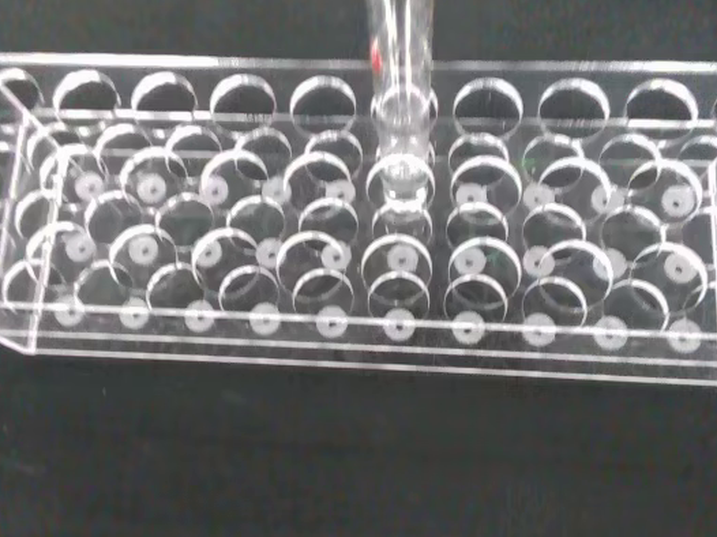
Does the spot at <338, 168> sit beyond the 0.1 m mark from the camera?
Answer: Yes.
Length of the straight line joining the spot at <540, 161> and the spot at <213, 191>?
Answer: ~0.120 m.
What's the depth to the spot at <130, 292>?
Answer: ~0.300 m.
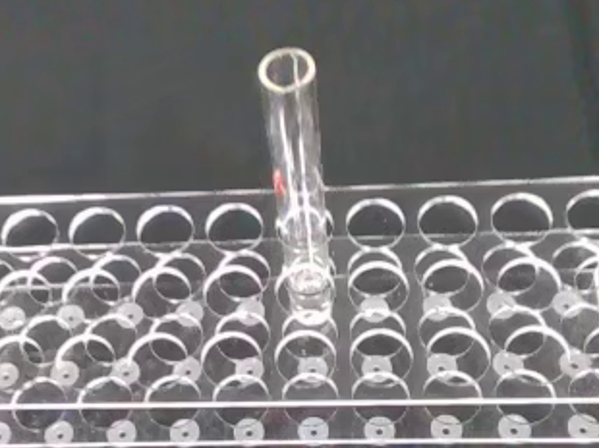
Does the spot at <495, 186> sit beyond the 0.2 m mark from the camera?
Answer: Yes.
Length of the straight line joining the spot at <495, 186> and the spot at <10, 167>?
Answer: ~0.213 m.
What's the depth to the spot at <29, 167>?
Answer: ~0.503 m.
